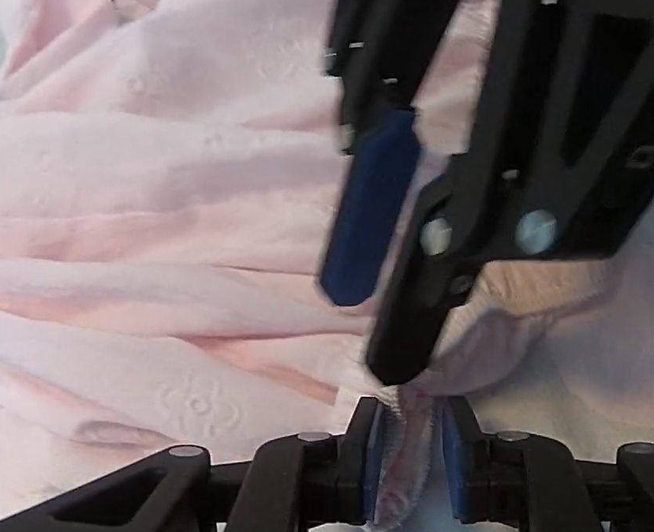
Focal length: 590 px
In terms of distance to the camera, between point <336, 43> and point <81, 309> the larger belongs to point <81, 309>.
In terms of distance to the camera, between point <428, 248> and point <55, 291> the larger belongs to point <55, 291>.
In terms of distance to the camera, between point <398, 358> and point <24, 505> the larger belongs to point <24, 505>.
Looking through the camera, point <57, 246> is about 8 in away.
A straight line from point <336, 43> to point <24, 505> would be 8 in long.
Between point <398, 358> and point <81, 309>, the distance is 5 in.
